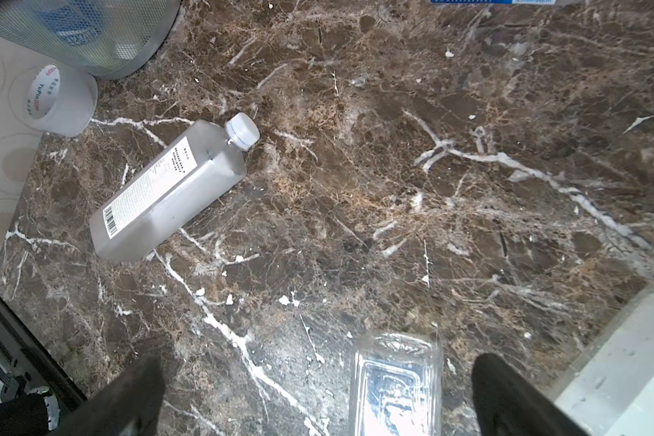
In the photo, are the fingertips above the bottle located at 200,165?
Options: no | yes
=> no
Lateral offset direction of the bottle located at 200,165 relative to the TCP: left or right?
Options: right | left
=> left
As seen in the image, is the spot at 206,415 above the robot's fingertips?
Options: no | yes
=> no
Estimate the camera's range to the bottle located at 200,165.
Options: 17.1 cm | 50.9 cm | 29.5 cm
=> 29.5 cm
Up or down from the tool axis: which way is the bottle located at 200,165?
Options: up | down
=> down
